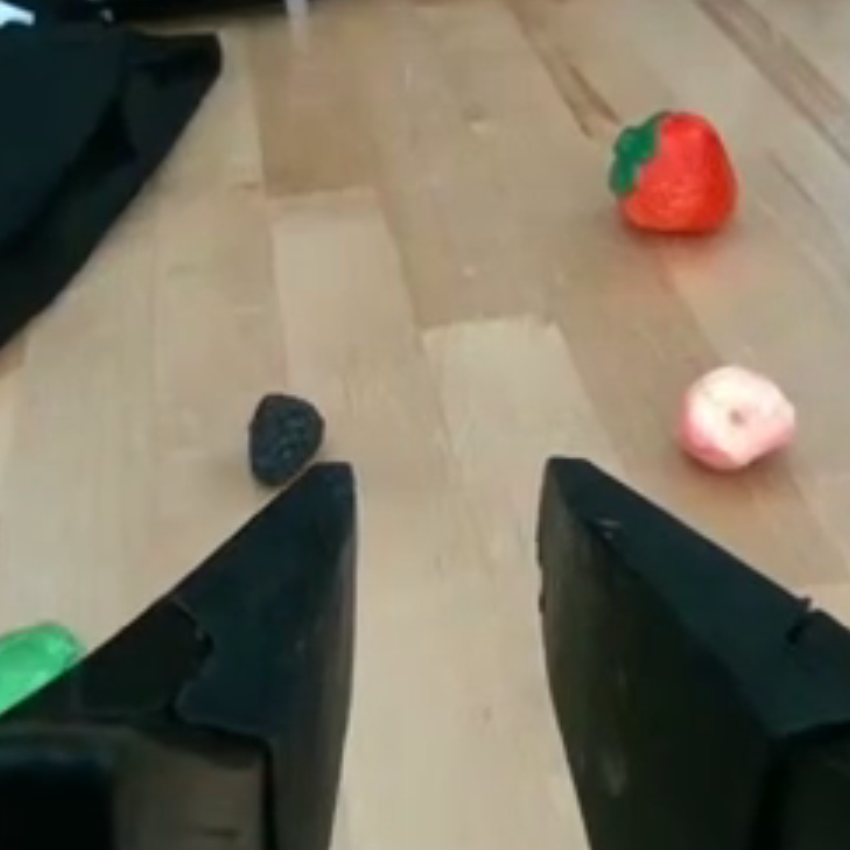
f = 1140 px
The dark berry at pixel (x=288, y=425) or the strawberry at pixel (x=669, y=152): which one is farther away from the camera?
The strawberry.

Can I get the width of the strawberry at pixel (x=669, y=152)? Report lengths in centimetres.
~4.4 centimetres.

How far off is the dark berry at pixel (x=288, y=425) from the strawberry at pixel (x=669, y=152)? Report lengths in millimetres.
~176 millimetres.

